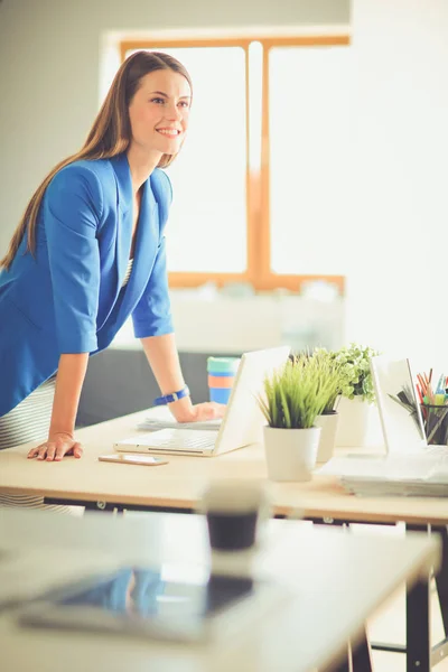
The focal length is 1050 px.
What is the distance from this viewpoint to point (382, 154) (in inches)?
183

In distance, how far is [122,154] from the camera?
2.45 m

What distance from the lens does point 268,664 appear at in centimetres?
91

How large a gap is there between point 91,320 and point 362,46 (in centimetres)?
284

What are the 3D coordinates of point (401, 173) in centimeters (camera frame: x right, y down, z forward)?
(79, -72, 464)

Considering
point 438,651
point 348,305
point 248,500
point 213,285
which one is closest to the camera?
point 248,500

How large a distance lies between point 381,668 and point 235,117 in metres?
3.24

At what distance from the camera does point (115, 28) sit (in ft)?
17.9

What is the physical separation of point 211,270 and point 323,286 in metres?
0.64

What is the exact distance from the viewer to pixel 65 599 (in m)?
1.08

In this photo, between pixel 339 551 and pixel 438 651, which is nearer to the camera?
pixel 339 551

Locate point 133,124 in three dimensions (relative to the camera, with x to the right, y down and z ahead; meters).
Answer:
(-0.21, -0.49, 2.41)

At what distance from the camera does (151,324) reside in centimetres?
274

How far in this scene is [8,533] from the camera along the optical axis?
4.55ft

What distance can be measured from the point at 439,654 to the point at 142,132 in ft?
4.34

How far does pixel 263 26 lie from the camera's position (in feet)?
17.1

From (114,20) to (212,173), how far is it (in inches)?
36.7

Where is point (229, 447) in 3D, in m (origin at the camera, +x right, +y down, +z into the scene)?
(0.01, 0.25, 2.37)

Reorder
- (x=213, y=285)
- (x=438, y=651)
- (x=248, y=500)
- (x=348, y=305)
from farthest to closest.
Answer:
(x=213, y=285) > (x=348, y=305) > (x=438, y=651) > (x=248, y=500)

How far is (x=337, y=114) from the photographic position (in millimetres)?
5289

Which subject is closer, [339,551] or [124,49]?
[339,551]

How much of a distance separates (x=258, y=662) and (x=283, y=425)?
1165 millimetres

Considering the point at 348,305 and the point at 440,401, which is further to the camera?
the point at 348,305
